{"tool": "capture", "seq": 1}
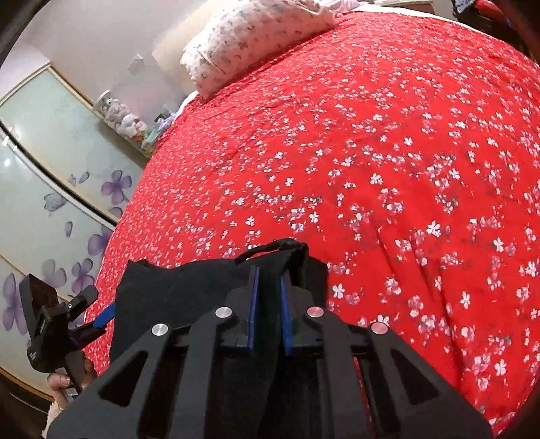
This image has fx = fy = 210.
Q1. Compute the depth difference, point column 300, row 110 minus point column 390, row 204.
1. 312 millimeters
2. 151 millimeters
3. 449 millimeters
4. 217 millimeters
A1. 2. 151 millimeters

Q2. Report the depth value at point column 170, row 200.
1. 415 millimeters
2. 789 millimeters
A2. 1. 415 millimeters

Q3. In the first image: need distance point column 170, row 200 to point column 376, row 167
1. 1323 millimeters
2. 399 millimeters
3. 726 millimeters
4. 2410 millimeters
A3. 2. 399 millimeters

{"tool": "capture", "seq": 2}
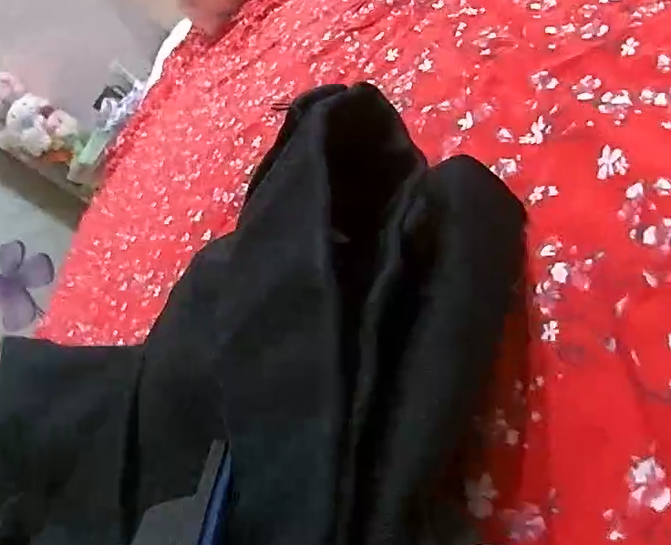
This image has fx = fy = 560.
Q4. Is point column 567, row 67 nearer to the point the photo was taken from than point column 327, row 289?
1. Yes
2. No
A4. 2. No

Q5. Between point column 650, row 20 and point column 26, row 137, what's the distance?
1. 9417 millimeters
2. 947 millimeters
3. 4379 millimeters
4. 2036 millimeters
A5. 4. 2036 millimeters

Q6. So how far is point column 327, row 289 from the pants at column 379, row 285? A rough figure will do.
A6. 12 millimeters

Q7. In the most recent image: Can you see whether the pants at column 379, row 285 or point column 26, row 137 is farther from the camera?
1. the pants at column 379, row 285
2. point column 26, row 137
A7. 2. point column 26, row 137

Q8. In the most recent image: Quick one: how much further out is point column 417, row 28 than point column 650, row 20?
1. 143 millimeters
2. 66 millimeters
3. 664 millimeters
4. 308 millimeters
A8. 1. 143 millimeters

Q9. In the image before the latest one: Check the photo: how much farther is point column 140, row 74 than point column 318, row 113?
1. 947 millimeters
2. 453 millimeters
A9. 1. 947 millimeters

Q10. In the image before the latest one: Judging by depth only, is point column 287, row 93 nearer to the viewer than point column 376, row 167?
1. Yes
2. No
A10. 2. No

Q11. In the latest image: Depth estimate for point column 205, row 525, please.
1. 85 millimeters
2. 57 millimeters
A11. 1. 85 millimeters

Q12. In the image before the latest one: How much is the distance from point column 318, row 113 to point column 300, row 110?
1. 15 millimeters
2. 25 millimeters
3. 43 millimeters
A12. 3. 43 millimeters

